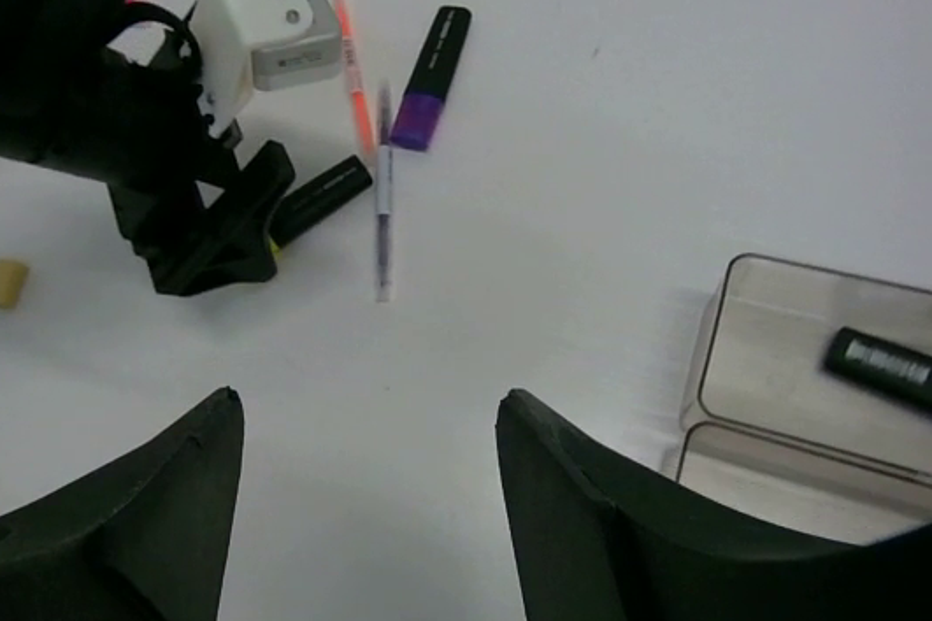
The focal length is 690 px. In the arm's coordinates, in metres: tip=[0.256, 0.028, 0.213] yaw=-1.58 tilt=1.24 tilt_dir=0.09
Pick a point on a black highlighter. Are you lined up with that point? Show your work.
Black highlighter: at (883, 367)
Going straight down, the gripper lands at: (490, 501)
Gap right in the image ≈ 0.189 m
Gap up in the image ≈ 0.053 m
Image right, in the arm's axes = (cos(yaw), sin(yaw)) = (cos(-1.58), sin(-1.58)) = (-0.009, -1.000)
Image up, in the arm's axes = (-sin(yaw), cos(yaw)) = (1.000, -0.009)
Move = gap right × image right + gap up × image up = 0.189 × (-0.009, -1.000) + 0.053 × (1.000, -0.009) = (0.051, -0.189) m
Target = tip + move = (0.256, 0.028) + (0.051, -0.189) = (0.307, -0.161) m
Length of the move = √(0.051² + (-0.189)²) = 0.196 m
Lined up (within 0.02 m)? 0.196 ≥ 0.02, so no
